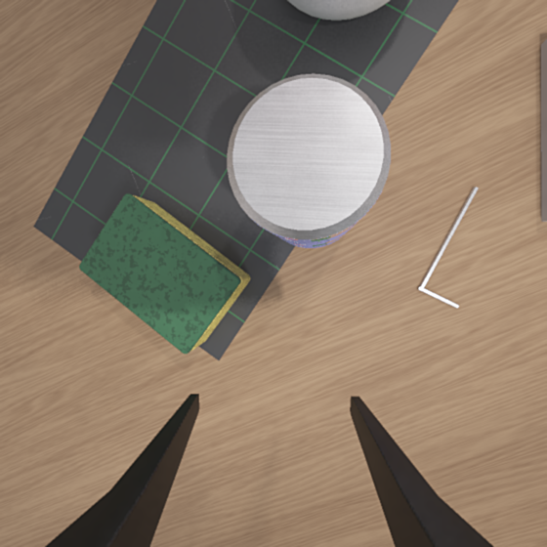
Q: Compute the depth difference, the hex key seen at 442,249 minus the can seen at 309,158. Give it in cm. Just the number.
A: 9.5
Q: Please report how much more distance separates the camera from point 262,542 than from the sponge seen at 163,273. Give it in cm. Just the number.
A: 3.9
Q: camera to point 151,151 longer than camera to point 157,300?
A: yes
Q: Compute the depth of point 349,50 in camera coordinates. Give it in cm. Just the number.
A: 23.6
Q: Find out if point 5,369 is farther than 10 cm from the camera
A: yes
